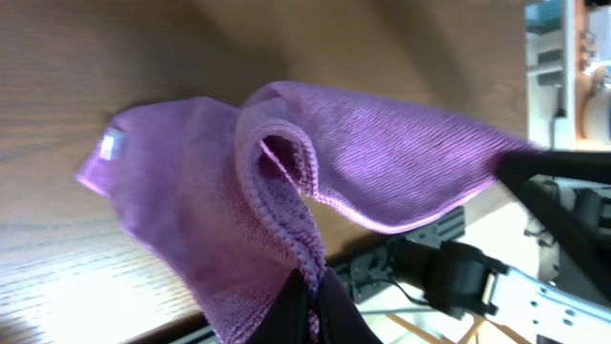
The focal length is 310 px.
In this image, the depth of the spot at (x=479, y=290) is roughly 13.7in.
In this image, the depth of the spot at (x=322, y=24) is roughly 15.8in.
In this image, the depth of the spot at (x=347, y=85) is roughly 17.0in.
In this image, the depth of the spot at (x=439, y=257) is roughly 15.4in.
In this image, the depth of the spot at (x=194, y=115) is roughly 11.7in.
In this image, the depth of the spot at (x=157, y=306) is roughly 12.2in.
